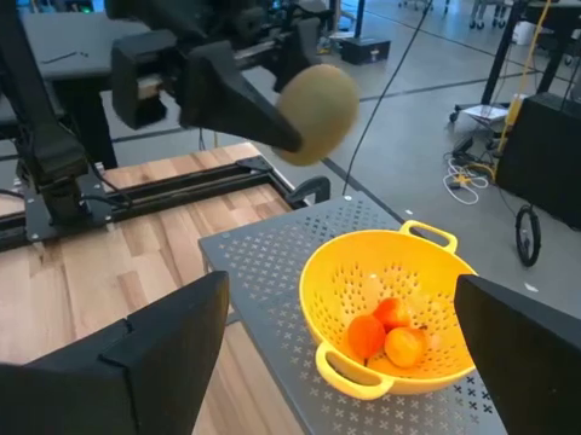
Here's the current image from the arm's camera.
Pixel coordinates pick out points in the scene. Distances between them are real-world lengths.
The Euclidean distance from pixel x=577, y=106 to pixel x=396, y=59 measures 2985 millimetres.
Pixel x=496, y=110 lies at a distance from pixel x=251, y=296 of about 3438 millimetres.
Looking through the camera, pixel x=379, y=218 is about 494 millimetres away.
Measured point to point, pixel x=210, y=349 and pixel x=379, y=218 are 426 millimetres apart.
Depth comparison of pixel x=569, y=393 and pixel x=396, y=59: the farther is pixel x=396, y=59.
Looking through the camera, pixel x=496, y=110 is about 3173 millimetres away.
